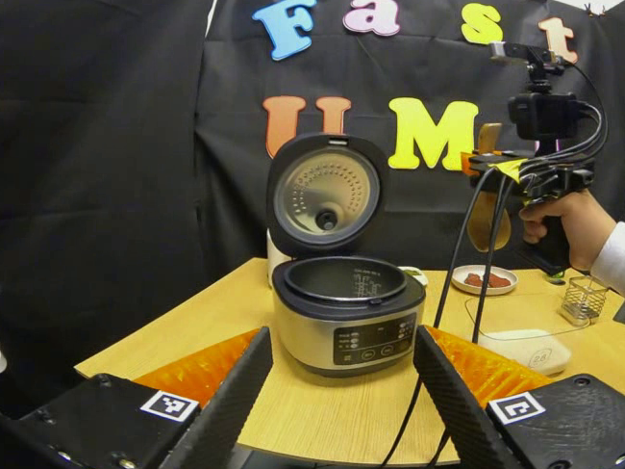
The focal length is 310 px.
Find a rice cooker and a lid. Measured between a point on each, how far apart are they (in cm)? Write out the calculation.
Rice cooker: pixel (346, 299), depth ≈ 38.7 cm
Lid: pixel (325, 173), depth ≈ 52.8 cm
Gap across the image ≈ 20.4 cm
Depth gap = 52.8 − 38.7 = 14.1 cm
Straight-line distance = √(gap across the image² + depth gap²) = √(20.4² + 14.1²) = 24.8 cm
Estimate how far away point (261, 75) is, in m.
0.973
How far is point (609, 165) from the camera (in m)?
0.893
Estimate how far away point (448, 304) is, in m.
0.647
